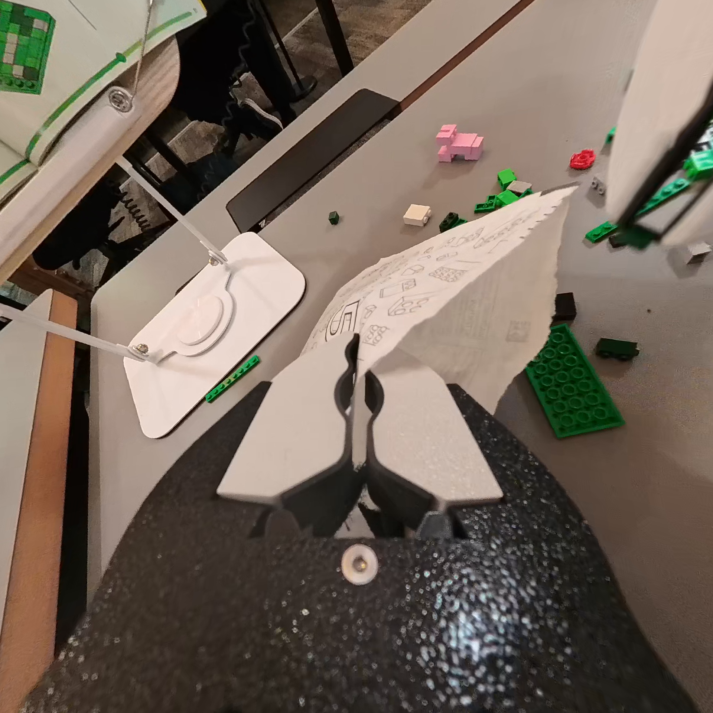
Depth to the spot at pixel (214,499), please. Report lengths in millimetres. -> 63
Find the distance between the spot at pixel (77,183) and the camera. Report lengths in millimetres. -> 202
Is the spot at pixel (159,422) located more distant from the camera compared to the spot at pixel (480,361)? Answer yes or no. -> yes
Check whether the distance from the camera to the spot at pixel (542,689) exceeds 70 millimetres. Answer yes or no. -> no
